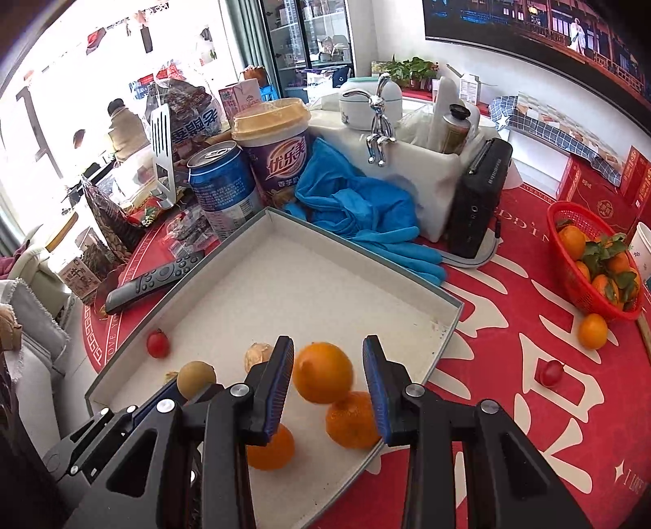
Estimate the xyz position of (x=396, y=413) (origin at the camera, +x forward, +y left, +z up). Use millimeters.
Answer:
(69, -22, -43)

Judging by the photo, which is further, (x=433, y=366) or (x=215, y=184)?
(x=215, y=184)

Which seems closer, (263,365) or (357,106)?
(263,365)

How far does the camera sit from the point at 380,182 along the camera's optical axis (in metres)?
0.22

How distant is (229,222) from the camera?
233 mm

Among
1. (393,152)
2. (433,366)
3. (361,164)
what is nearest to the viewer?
(433,366)

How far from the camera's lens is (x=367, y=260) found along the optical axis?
19.8 cm

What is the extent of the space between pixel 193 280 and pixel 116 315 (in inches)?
6.30

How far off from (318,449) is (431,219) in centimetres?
21.0

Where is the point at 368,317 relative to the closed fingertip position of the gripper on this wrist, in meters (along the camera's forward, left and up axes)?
(0.066, -0.031, 0.005)

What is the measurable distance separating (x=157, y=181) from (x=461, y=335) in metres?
0.45

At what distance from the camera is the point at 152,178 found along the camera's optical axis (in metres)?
0.35

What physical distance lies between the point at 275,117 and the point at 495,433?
250 mm

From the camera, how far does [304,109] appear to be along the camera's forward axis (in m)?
0.20

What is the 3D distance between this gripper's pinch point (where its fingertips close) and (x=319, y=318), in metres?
0.07

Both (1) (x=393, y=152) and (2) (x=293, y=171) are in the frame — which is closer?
(1) (x=393, y=152)

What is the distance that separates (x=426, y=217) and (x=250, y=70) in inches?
79.18

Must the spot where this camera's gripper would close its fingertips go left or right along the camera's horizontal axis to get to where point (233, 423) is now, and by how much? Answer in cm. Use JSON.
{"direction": "left", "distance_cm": 2.8}

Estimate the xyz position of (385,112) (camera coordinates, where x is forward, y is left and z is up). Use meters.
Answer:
(0.171, -0.048, 0.137)

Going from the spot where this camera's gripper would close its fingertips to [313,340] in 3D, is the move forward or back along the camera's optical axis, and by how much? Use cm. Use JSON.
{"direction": "forward", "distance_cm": 5.9}

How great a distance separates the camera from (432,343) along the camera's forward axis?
0.573ft

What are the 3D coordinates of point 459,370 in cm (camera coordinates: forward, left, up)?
(16.1, -9.8, -6.9)

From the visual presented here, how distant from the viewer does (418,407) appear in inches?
2.66

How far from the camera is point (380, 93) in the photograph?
0.15 m

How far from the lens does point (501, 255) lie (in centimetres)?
21.9

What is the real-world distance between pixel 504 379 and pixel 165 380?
261 millimetres

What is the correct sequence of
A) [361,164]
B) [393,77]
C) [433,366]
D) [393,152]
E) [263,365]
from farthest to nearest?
[393,77]
[361,164]
[393,152]
[433,366]
[263,365]
